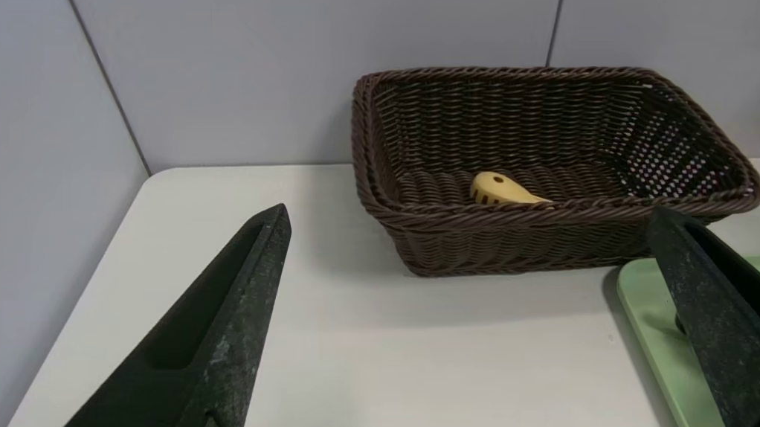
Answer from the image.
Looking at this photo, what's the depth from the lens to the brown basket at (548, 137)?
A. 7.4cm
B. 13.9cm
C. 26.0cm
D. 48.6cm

D.

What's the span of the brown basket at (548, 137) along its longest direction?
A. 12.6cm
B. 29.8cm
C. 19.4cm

B.

